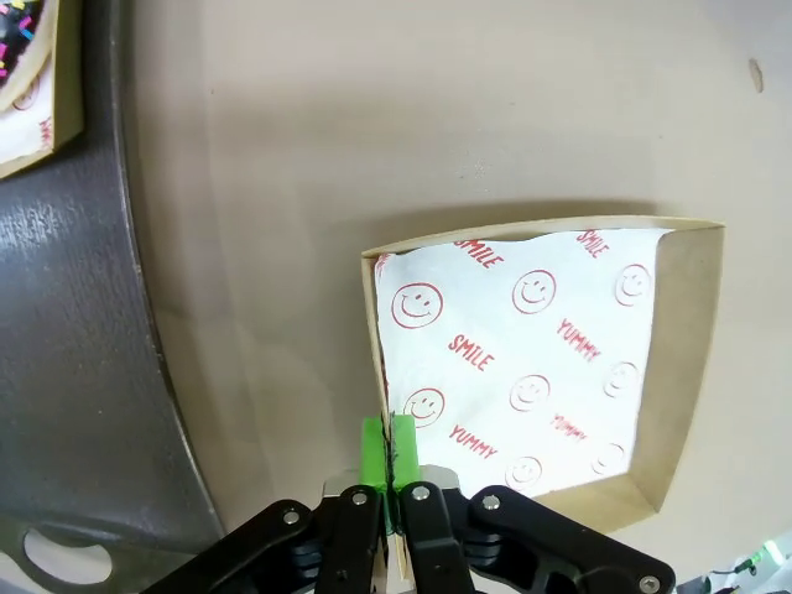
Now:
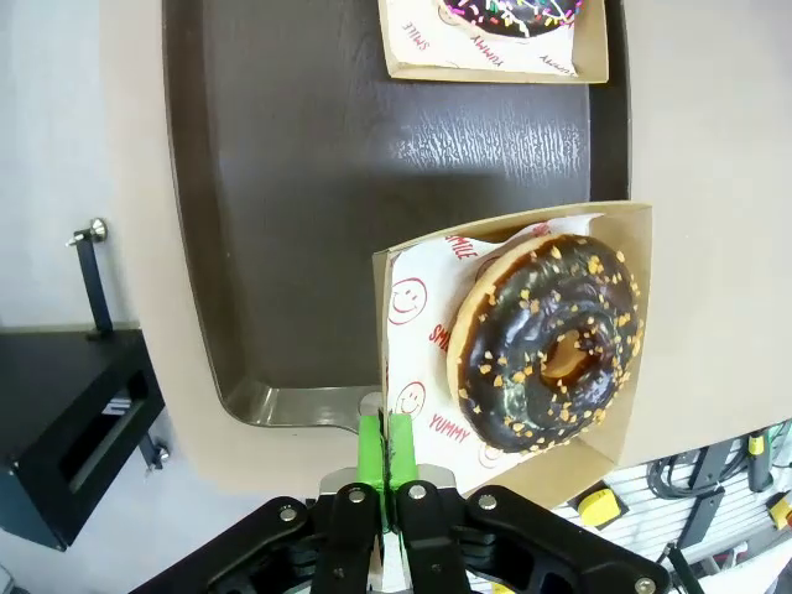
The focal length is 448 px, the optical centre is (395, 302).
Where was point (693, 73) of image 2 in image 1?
[374, 49]
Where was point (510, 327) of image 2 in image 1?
out of view
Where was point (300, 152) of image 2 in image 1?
out of view
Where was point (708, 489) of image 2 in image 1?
out of view
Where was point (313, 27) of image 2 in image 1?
out of view
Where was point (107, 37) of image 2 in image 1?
out of view
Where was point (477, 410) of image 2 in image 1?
moved
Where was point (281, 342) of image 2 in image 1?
out of view
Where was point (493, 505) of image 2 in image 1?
on the gripper
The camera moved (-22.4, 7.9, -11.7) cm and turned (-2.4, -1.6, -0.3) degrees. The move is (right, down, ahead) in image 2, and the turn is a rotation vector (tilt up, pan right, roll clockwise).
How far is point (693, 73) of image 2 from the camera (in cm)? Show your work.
In image 1: (374, 49)
Lens distortion: too large to triangulate
Depth by eye ≈ 24.8 cm
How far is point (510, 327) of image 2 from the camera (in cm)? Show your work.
In image 1: out of view, so can't triangulate
Depth by eye ≈ 14.5 cm
